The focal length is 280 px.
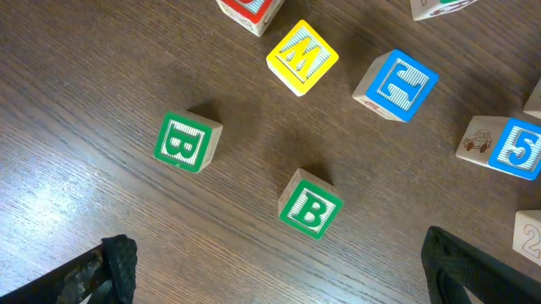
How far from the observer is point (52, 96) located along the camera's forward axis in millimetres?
194

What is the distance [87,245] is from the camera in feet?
0.70

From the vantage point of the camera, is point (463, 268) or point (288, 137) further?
point (288, 137)

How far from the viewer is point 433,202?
0.20 m

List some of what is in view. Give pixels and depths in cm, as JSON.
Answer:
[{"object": "yellow block", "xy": [302, 56], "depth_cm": 15.3}]

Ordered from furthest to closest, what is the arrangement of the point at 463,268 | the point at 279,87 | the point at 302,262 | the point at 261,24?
1. the point at 302,262
2. the point at 279,87
3. the point at 261,24
4. the point at 463,268

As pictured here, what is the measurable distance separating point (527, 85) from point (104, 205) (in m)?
0.31

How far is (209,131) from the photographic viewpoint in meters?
0.16

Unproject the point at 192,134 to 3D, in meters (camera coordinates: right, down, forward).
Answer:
(-0.047, -0.011, 0.164)

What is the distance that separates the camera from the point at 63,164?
0.662ft

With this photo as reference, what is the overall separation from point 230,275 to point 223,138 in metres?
0.11

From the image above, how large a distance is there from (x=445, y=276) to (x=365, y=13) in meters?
0.16

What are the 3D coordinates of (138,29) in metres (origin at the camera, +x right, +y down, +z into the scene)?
(-0.090, -0.084, 0.184)

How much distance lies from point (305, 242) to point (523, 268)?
161 millimetres

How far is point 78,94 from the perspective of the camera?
0.633 ft

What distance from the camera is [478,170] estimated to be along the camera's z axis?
0.19m

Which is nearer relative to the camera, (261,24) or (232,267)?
(261,24)

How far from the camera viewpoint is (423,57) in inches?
7.05
